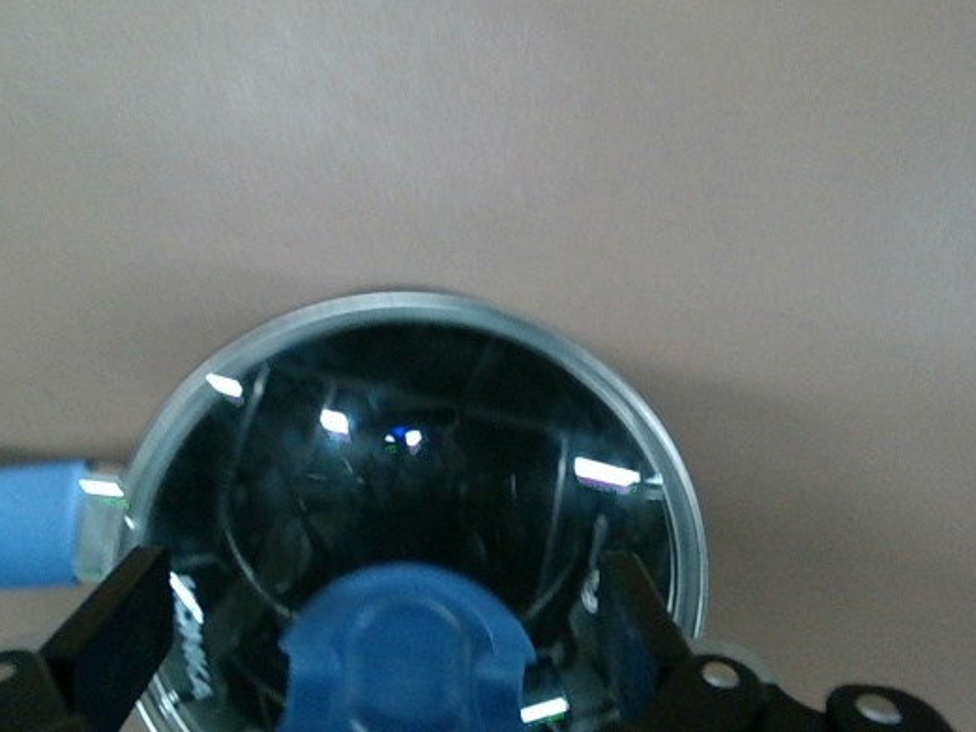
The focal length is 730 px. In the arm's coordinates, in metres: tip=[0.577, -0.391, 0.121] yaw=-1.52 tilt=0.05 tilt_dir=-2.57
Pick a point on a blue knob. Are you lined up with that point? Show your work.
Blue knob: at (411, 658)
Going straight down, the gripper lands at: (396, 437)
Gap right in the image: about 0.005 m
Gap up in the image: about -0.020 m
Image right, in the arm's axes = (cos(yaw), sin(yaw)) = (cos(-1.52), sin(-1.52)) = (0.051, -0.999)
Image up, in the arm's axes = (-sin(yaw), cos(yaw)) = (0.999, 0.051)
Move = gap right * image right + gap up * image up = 0.005 * (0.051, -0.999) + (-0.020) * (0.999, 0.051) = (-0.020, -0.006) m
New position = tip + move = (0.577, -0.391) + (-0.020, -0.006) = (0.557, -0.397) m
Distance to move = sqrt((-0.020)^2 + (-0.006)^2) = 0.021 m
Lined up (within 0.02 m)? 0.021 >= 0.02, so no
